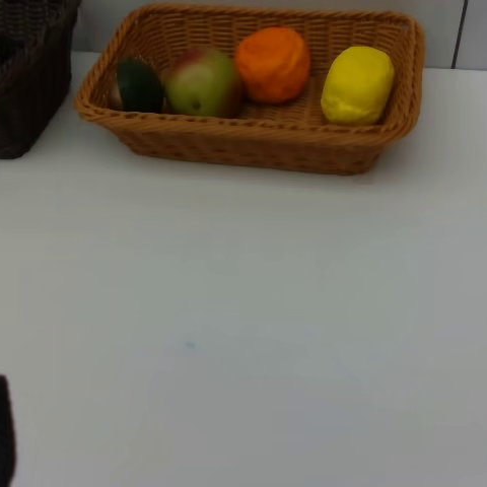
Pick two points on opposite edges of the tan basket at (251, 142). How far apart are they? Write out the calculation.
True size ≈ 29.7 cm
Edge pixels: (83, 82), (421, 96)
Apparent size = √((421 - 83)² + (96 - 82)²) = 338 px
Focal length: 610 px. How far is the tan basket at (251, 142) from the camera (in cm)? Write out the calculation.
Distance = focal length · true size / apparent size = 610 · 29.7 / 338 = 53.6 cm
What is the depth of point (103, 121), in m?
0.521
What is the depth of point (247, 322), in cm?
45.3
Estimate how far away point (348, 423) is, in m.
0.393
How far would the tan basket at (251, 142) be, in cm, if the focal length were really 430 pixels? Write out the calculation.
Distance = focal length · true size / apparent size = 430 · 29.7 / 338 = 37.8 cm
